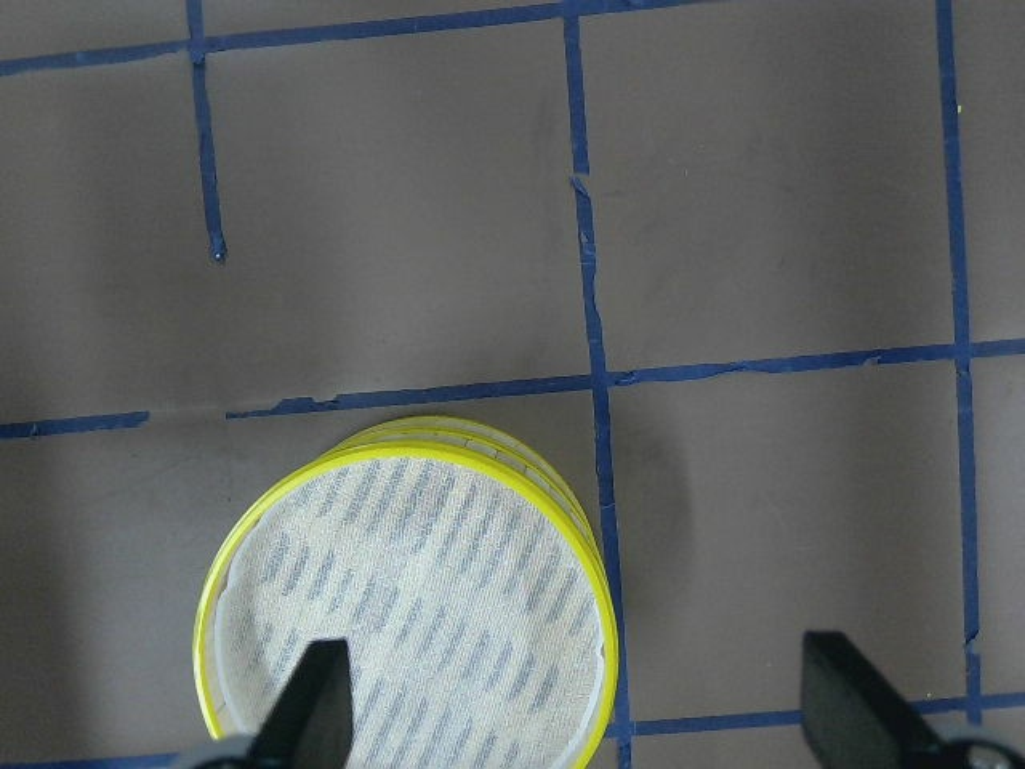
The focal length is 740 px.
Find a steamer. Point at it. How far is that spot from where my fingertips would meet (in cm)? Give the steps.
Where the fingertips would meet: pixel (570, 652), depth ≈ 16.0 cm
Steamer: pixel (409, 633), depth ≈ 41.7 cm
Forward = object depth − fingertip depth = 41.7 − 16.0 = 25.7 cm
Right of the fingertips ≈ -7.1 cm
Down from the fingertips ≈ 8.2 cm
Distance = √(forward² + right² + down²) = √(25.7² + (-7.1)² + 8.2²) = 27.9 cm
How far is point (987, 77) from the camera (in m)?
0.470
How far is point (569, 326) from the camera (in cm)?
48.8
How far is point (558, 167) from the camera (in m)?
0.481
